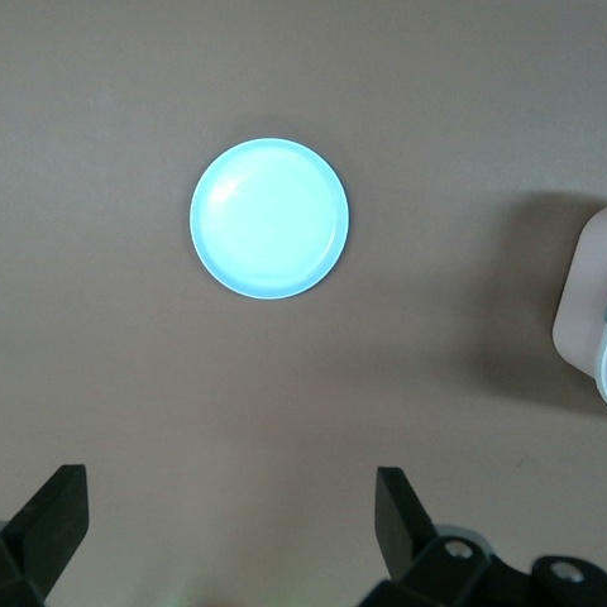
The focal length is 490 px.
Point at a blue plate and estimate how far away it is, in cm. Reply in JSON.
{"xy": [271, 205], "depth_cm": 58.0}
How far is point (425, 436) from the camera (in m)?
0.628
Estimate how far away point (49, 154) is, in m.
0.591
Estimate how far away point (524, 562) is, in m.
0.650
